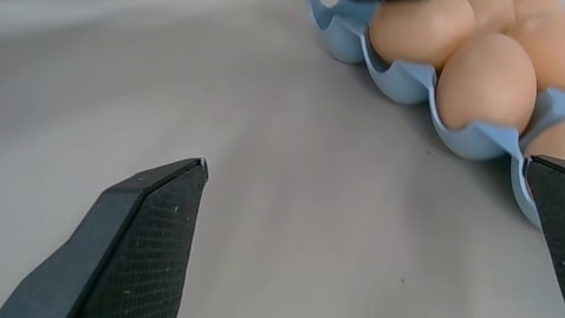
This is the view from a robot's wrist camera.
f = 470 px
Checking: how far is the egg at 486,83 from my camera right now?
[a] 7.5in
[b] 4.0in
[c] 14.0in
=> [a]
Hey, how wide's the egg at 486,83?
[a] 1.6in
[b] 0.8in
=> [a]
